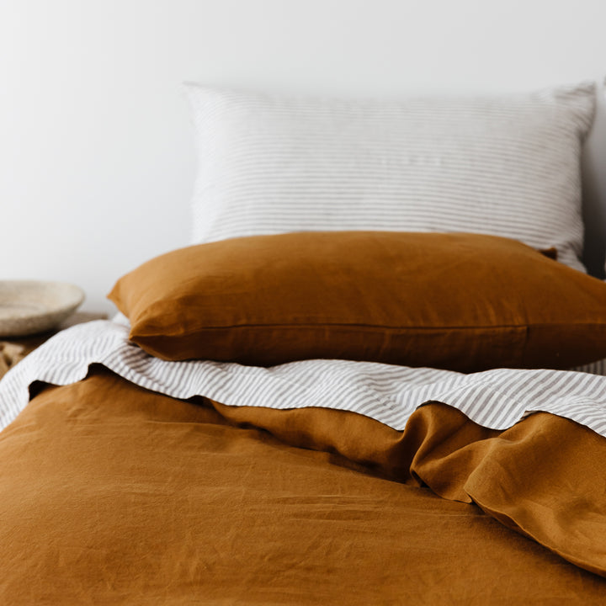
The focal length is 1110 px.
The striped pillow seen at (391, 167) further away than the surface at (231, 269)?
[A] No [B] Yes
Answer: B
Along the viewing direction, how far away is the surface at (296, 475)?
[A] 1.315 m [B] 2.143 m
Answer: A
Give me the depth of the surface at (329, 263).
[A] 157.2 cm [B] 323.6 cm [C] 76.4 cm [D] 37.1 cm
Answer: A
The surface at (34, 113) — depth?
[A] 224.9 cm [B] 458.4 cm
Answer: A
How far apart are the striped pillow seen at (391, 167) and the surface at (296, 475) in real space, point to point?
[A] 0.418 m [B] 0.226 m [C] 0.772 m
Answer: C
